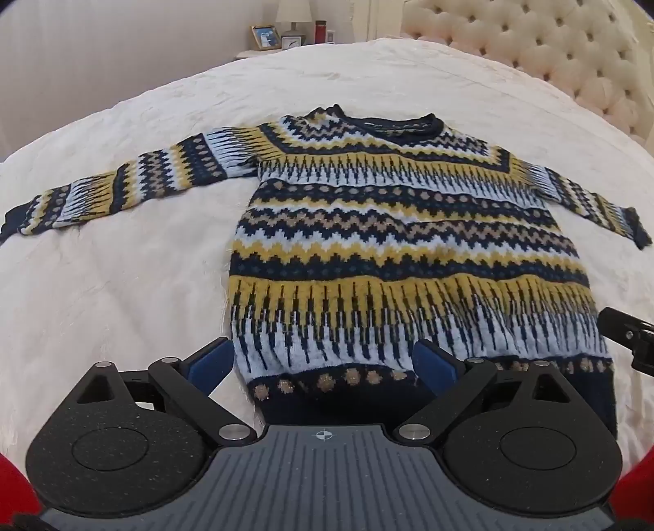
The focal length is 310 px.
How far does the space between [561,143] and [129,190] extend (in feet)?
2.809

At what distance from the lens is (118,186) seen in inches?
11.37

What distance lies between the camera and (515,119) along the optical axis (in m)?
0.570

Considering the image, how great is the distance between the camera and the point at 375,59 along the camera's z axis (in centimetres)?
78.3

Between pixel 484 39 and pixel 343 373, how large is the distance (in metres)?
1.378

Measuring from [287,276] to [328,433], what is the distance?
0.170 meters

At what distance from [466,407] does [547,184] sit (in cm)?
46.1

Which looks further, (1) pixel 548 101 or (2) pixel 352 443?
(1) pixel 548 101

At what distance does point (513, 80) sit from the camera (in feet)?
2.373

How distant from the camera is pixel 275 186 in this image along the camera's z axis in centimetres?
29.0

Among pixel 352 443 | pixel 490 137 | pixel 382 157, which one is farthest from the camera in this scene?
pixel 490 137

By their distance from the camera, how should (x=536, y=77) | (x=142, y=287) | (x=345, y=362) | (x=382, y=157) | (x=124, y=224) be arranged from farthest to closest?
1. (x=536, y=77)
2. (x=382, y=157)
3. (x=124, y=224)
4. (x=142, y=287)
5. (x=345, y=362)

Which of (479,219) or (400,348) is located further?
(479,219)

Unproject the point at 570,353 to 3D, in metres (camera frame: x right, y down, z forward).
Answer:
(0.205, 0.067, 0.183)

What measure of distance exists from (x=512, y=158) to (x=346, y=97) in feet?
1.057

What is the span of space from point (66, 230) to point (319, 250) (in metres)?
0.291

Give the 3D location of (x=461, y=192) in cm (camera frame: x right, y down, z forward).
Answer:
(16.2, -9.5, 32.2)

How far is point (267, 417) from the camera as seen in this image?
0.517 ft

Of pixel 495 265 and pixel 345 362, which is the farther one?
pixel 495 265

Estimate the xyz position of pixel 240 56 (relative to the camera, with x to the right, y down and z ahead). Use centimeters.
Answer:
(-42.7, -111.1, 121.3)

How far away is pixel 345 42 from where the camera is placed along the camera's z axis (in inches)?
48.09

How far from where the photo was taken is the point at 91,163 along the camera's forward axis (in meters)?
0.325

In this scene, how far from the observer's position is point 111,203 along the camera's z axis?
269 mm
